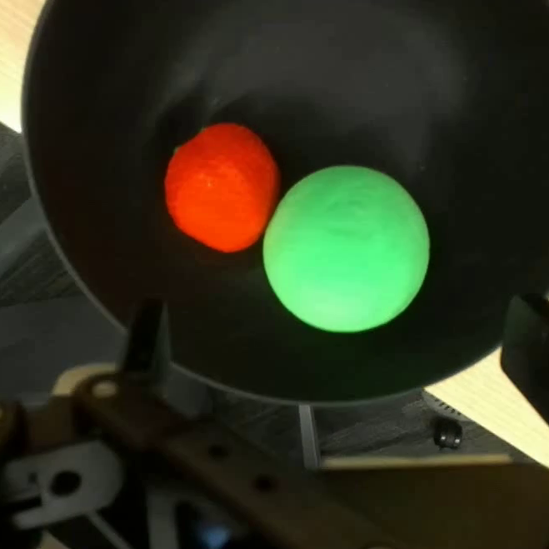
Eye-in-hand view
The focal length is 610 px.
If a line-scan sensor read this frame column by column starting from the left edge, which would it capture first, the green ball at (346, 242) or the red fruit at (220, 184)?

the red fruit

Which way, leftward or rightward in the camera's view, must the red fruit at (220, 184) be slid to knock into the green ball at (346, 242)?

rightward

